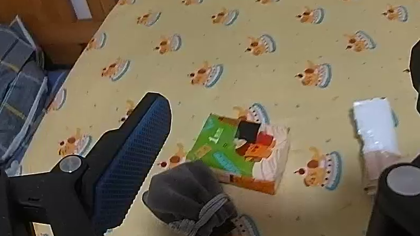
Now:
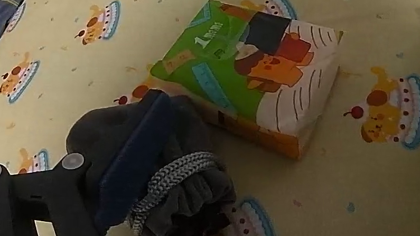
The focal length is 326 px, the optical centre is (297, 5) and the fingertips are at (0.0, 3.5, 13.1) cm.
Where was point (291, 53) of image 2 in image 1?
[264, 141]
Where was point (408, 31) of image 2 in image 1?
[334, 127]
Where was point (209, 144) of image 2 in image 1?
[225, 189]
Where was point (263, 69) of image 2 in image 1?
[251, 151]
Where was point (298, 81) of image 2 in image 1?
[270, 155]
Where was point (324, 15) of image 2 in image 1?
[284, 117]
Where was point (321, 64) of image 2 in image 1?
[280, 146]
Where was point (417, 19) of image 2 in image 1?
[341, 120]
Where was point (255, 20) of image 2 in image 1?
[241, 125]
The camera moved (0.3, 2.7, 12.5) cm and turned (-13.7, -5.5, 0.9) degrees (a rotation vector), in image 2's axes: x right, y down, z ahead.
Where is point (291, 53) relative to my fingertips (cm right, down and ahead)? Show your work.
Same point in image 1: (264, 141)
Lens distortion: too large to triangulate
Estimated depth ≈ 13.2 cm
Right of the camera = (x − centre x) × depth / focal length = (291 − 297) × 13.2 / 326 = -0.2 cm
Down from the camera = (y − centre y) × depth / focal length = (53 − 5) × 13.2 / 326 = 1.9 cm
From the fingertips = (right, down, depth) − fingertips = (-0.2, 1.9, 13.2) − (0.0, 3.5, 13.1) = (-0.2, -1.6, 0.1) cm
Between the fingers? maybe
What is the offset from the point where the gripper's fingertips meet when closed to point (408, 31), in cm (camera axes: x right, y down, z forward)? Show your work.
Same point in image 1: (334, 127)
Lens distortion: small
Corrected for the turn = (334, 127) rotated by (13.7, 5.5, -0.9) degrees = (364, 44)
Parallax in x = 364 − 408 = -44 px
Pixels from centre = 364 − 297 = 67 px
Depth = (focal length × move right − pixels from centre × move ahead) / parallax = (326 × 0.3 − 67 × 12.5) / (-44) = (97.8 − 837.5) / (-44) = -739.7 / (-44) = 16.8 cm
Right of the camera ≈ 5.9 cm
Down from the camera ≈ 1.4 cm
From the fingertips = (right, down, depth) − fingertips = (5.9, 1.4, 16.8) − (0.0, 3.5, 13.1) = (5.9, -2.1, 3.7) cm
Between the fingers? no
